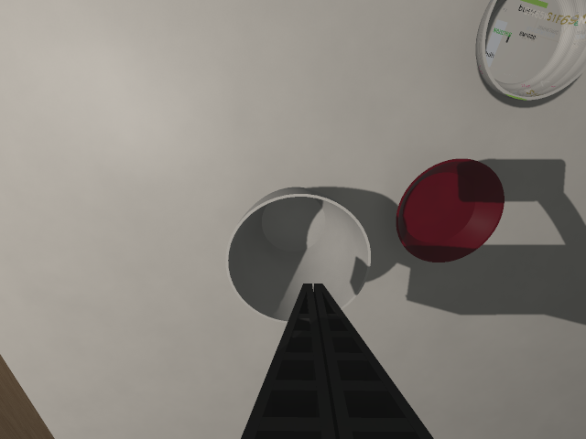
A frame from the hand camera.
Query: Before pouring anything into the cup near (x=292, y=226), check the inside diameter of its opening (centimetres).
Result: Around 8.4 centimeters
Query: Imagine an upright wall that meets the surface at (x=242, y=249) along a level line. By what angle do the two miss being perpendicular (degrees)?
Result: Around 81°
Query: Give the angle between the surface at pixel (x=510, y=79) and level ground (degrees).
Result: Around 3°
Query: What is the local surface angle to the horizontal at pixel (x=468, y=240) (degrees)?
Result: Around 55°
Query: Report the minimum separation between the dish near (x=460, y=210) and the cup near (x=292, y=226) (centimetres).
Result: Around 5.1 centimeters
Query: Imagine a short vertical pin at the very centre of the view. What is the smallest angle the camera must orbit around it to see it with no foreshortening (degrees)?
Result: Around 71°
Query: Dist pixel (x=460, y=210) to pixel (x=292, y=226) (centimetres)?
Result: Around 15.4 centimeters
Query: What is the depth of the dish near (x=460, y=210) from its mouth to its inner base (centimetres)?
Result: Around 1.6 centimeters
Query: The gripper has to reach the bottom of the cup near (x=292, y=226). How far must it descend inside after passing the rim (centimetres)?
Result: Around 7.7 centimeters
